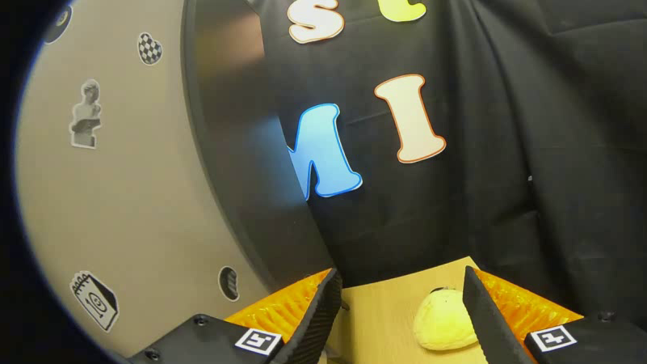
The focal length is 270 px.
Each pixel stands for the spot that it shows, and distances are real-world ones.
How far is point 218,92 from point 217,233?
0.21m

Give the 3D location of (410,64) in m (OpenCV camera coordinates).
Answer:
(0.265, -0.441, 0.734)

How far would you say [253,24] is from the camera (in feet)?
1.64

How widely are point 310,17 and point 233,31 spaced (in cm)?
50.2

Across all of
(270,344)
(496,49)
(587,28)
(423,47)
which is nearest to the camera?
(270,344)

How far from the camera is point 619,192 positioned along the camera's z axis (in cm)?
30.7

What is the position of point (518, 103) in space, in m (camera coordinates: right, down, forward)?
(0.559, -0.267, 0.570)

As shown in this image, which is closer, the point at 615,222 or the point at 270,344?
the point at 270,344

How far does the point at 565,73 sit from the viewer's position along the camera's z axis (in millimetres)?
390

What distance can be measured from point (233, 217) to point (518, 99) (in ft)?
2.59

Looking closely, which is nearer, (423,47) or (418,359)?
(418,359)

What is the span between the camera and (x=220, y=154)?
318mm

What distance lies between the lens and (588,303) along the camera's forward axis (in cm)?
38.3

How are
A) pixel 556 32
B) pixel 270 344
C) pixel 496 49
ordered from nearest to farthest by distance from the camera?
pixel 270 344 < pixel 556 32 < pixel 496 49

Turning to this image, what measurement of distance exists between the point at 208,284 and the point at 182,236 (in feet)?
0.21

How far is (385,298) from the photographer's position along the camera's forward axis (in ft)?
2.33

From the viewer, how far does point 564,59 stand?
37.5 centimetres

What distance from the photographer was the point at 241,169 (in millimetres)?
371

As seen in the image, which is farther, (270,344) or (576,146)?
(576,146)

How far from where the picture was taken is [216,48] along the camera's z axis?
1.068ft

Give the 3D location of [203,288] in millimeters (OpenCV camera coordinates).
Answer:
(-134, 122, 229)

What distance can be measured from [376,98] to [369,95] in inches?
0.88

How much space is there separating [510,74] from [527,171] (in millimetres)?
356
